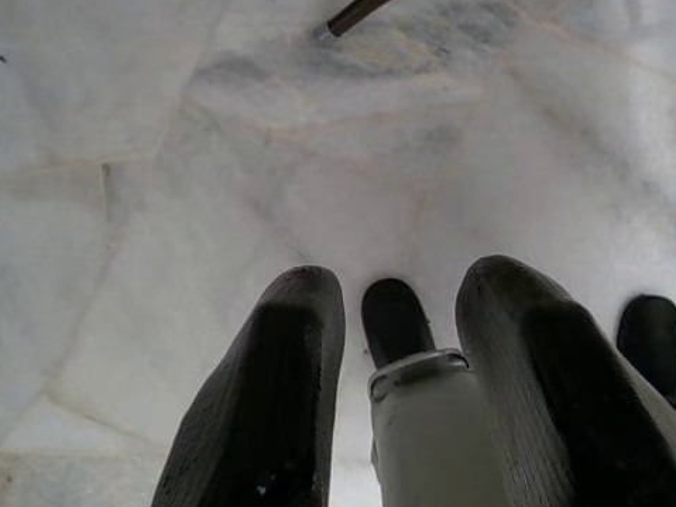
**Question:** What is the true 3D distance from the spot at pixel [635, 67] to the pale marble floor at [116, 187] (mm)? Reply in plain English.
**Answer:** Just about 642 mm.

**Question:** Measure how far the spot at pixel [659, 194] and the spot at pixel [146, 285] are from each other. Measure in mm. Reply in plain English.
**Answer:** 619 mm

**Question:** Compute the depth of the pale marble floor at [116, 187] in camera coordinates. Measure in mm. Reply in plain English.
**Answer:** Depth: 706 mm.

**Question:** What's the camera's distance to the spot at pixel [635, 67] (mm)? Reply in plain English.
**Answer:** Looks like 669 mm.

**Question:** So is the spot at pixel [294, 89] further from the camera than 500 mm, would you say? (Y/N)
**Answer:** Y

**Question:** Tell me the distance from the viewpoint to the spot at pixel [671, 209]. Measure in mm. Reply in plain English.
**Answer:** It's about 659 mm away.

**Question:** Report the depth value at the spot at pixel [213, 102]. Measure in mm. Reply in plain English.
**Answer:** 701 mm or so.

